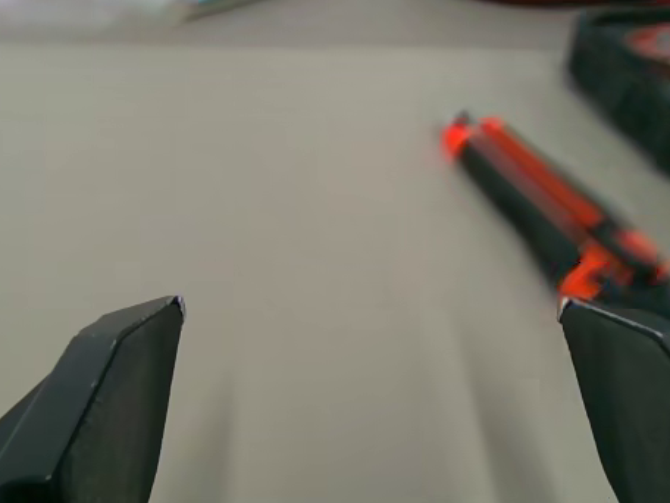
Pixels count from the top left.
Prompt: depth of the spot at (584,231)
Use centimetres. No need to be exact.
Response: That's 20 centimetres.

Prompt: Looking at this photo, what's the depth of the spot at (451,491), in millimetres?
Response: About 143 millimetres from the camera.

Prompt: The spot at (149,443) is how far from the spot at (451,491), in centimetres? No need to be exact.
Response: Close to 9 centimetres.

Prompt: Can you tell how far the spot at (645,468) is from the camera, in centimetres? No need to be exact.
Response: 8 centimetres from the camera.

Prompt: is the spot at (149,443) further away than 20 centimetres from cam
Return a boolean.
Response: False

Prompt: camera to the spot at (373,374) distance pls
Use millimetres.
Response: Its depth is about 171 millimetres.

